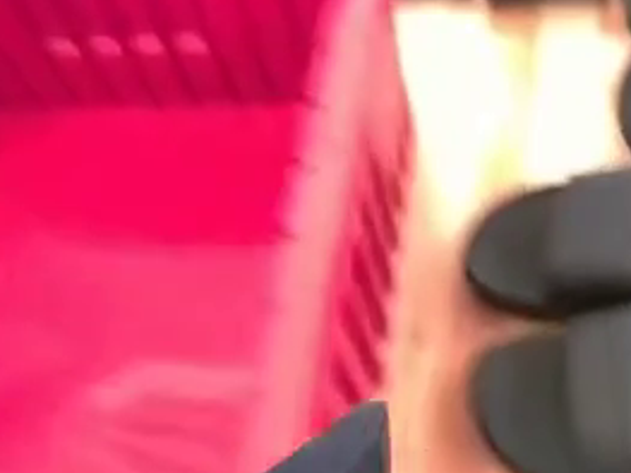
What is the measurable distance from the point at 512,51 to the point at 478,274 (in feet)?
0.732

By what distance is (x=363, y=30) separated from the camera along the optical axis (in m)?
0.344

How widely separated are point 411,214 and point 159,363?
0.188 meters

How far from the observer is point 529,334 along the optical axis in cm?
42.0

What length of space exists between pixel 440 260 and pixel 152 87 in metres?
0.264

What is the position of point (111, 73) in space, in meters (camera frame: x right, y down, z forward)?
(-0.145, -0.118, 0.615)

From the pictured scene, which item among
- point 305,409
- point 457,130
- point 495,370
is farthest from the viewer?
point 457,130

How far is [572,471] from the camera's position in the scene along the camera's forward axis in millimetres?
367

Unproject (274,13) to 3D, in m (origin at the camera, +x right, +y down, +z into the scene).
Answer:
(-0.024, -0.148, 0.544)

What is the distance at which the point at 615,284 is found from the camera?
15.47 inches

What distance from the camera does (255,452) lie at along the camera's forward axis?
23.6 cm

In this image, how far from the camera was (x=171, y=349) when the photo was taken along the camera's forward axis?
0.506m

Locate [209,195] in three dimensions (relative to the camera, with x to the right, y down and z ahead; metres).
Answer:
(-0.071, -0.028, 0.574)

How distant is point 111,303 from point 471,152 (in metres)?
0.263

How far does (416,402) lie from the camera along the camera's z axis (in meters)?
0.443

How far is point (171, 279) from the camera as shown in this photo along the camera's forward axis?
0.538 meters

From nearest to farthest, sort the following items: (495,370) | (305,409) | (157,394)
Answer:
1. (305,409)
2. (495,370)
3. (157,394)

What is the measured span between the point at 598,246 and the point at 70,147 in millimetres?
408

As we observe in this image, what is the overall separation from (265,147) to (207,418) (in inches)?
8.30

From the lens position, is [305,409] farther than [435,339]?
No

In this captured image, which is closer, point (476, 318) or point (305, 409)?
point (305, 409)

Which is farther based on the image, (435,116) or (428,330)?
(435,116)

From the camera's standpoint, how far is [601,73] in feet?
1.817
